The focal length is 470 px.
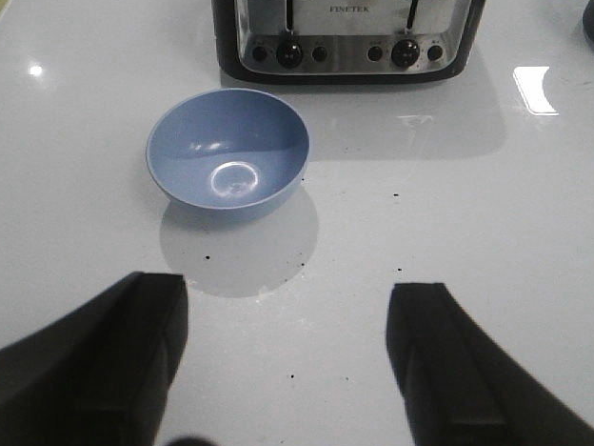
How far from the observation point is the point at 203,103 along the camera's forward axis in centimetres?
41.7

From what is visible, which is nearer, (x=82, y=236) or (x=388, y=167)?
(x=82, y=236)

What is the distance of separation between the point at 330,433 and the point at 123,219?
9.51 inches

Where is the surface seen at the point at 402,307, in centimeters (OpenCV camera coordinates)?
(2.3, 1.8, 10.3)

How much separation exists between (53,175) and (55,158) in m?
0.022

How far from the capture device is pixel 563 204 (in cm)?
41.9

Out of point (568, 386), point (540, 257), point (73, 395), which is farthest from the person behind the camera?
point (540, 257)

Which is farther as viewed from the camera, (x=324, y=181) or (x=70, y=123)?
(x=70, y=123)

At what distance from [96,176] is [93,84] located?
136 mm

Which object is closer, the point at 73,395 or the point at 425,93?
the point at 73,395

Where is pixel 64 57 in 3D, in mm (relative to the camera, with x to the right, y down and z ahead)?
(-269, -191, 534)

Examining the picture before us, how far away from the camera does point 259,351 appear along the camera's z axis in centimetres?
34.3

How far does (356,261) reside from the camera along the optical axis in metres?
0.385

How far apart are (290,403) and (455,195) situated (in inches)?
9.10

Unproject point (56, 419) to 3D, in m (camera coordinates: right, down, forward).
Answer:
(-0.038, 0.031, 0.075)

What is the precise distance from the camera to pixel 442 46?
0.460 metres

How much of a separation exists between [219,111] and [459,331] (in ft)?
1.209

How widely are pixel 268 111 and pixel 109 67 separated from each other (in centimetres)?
22.7

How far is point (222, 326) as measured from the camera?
35.4 cm

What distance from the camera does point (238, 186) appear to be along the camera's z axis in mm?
421

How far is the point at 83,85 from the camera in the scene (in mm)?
507

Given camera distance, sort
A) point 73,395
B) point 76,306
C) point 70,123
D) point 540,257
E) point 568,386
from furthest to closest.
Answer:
point 70,123 > point 540,257 > point 76,306 > point 568,386 > point 73,395

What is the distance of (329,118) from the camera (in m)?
0.480
